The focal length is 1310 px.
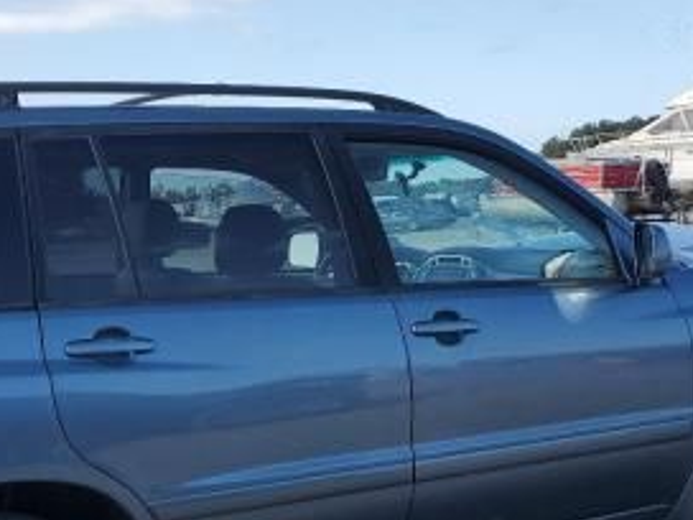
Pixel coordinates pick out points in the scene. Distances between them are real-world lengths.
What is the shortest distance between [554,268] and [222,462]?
144 centimetres

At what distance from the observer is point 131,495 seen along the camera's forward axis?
3.36m

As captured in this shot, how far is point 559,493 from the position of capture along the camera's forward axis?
13.9ft

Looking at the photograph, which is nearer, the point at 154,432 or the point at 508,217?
the point at 154,432

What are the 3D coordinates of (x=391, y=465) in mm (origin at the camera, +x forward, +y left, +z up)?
(3824, -132, -602)

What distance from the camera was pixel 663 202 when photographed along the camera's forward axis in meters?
30.7

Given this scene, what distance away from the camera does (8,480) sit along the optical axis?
10.4ft

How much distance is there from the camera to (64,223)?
11.4 feet

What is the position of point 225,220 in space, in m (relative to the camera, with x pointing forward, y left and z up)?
(3.80, 0.35, 0.11)

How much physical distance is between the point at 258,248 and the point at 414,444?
2.43 feet

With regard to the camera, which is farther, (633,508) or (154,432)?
(633,508)

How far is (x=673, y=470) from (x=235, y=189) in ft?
6.01

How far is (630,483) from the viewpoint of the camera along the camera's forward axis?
442 cm

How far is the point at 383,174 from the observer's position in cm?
416

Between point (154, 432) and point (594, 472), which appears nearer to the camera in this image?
point (154, 432)

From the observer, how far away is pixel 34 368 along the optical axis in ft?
10.7

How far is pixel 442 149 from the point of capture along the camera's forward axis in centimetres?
435

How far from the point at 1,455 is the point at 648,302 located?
7.63 feet

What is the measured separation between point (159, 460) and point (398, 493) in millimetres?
811

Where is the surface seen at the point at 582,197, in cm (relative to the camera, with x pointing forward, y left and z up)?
(454, -79, 20)

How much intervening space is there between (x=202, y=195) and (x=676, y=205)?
30.9m
